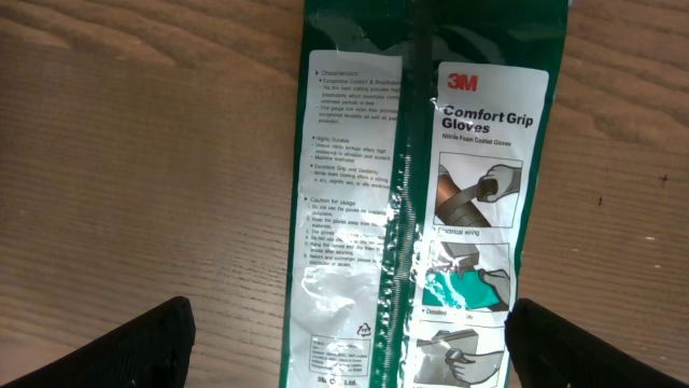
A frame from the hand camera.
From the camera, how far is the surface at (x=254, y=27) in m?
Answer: around 0.193 meters
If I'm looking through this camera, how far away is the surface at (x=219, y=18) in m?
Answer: around 0.193 meters
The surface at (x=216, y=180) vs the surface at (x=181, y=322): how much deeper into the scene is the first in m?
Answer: around 0.111 meters
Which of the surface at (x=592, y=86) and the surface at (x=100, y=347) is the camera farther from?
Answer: the surface at (x=592, y=86)
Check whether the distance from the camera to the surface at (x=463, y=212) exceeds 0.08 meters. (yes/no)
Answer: yes
